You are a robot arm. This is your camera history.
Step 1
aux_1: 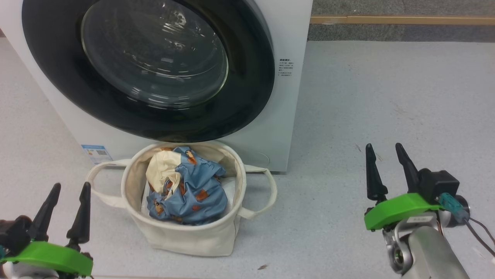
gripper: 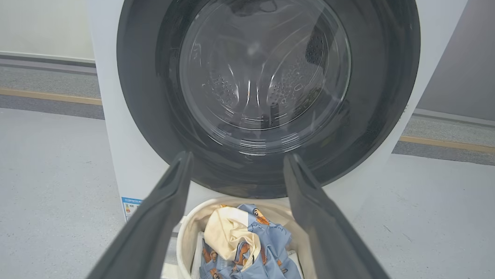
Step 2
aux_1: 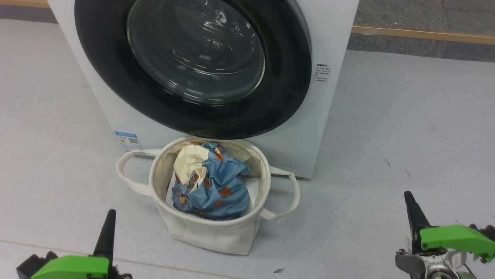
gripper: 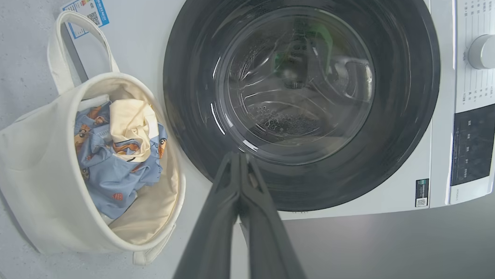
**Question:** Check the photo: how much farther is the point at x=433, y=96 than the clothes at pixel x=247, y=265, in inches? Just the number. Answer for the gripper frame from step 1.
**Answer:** 42.5

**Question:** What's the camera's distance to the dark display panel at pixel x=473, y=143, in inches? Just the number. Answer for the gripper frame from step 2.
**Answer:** 19.1

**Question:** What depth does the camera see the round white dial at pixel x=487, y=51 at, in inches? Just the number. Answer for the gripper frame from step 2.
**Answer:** 15.6

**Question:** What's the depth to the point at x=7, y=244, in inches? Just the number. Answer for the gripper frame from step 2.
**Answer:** 14.8

